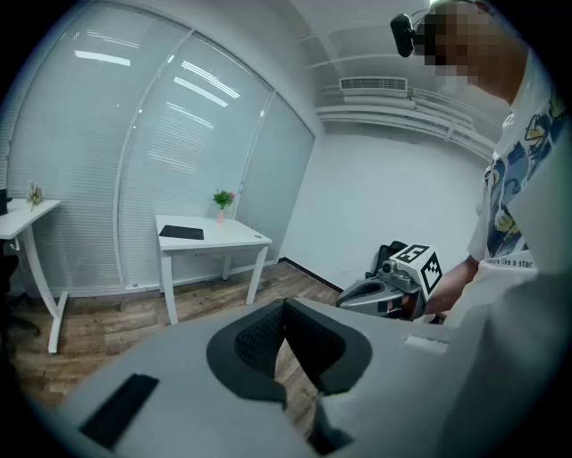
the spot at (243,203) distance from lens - 1.56 metres
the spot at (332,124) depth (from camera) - 2.21 metres
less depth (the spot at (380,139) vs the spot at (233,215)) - the spot at (233,215)
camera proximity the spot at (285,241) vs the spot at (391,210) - the spot at (391,210)
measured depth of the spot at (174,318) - 0.67 metres
